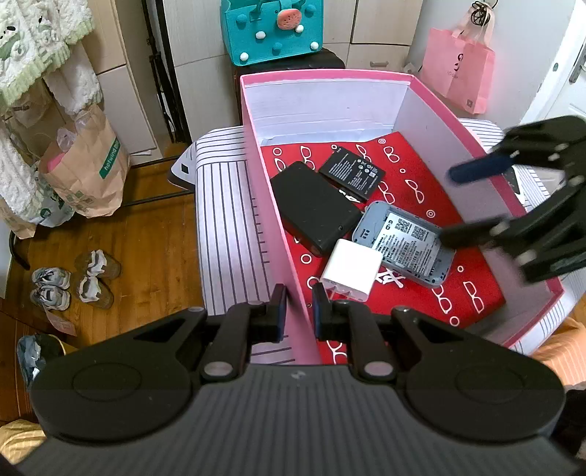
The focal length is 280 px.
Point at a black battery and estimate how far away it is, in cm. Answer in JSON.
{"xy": [355, 174], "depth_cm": 29.8}
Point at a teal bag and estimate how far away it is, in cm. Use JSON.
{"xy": [253, 35], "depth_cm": 64.1}
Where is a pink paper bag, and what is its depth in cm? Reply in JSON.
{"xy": [458, 62], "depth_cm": 75.2}
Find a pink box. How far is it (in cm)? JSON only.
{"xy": [306, 104], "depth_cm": 28.7}
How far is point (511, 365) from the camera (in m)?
0.048
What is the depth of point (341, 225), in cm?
25.2
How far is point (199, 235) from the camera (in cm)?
27.1
